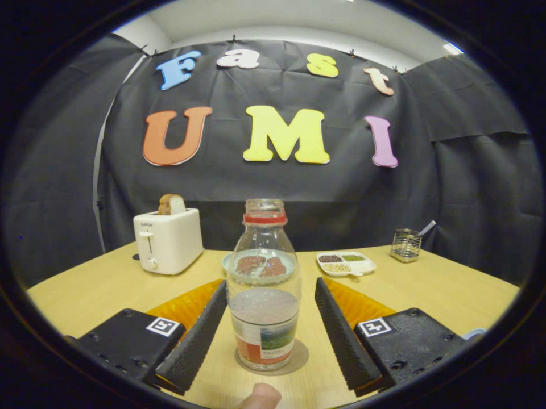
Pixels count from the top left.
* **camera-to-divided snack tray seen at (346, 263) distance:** 46 centimetres
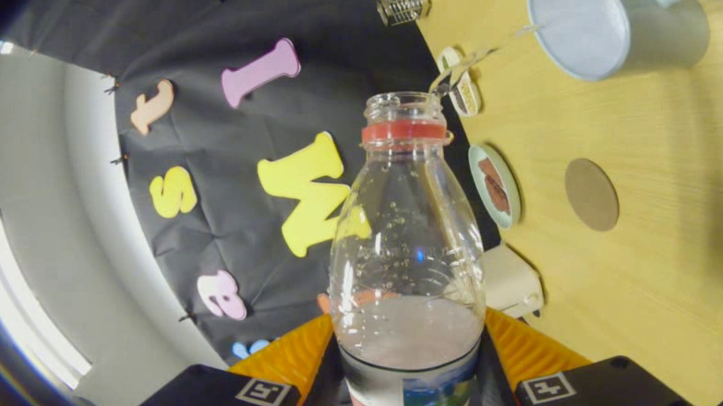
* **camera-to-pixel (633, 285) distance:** 22 centimetres
